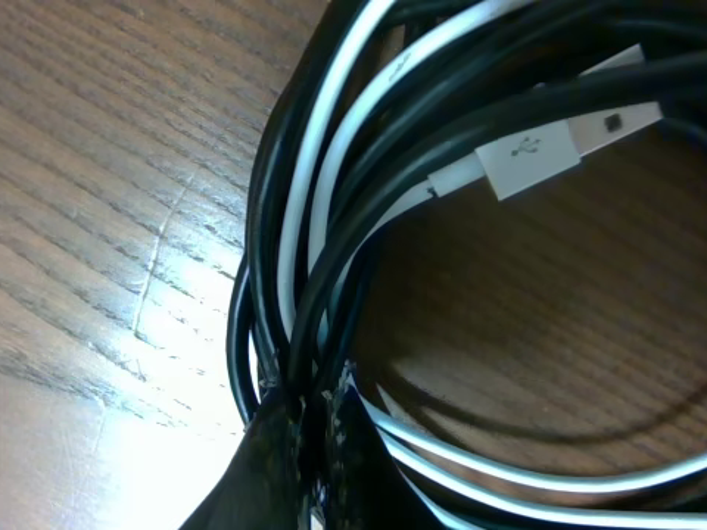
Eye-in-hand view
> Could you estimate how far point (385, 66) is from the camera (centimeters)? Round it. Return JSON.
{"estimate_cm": 9}
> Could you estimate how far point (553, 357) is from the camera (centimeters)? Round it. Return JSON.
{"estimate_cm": 11}
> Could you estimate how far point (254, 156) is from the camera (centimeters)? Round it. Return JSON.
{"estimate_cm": 10}
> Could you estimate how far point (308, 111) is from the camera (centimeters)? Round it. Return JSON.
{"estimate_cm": 9}
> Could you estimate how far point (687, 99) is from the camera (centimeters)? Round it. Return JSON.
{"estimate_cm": 9}
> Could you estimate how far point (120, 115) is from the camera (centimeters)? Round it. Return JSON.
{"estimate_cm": 9}
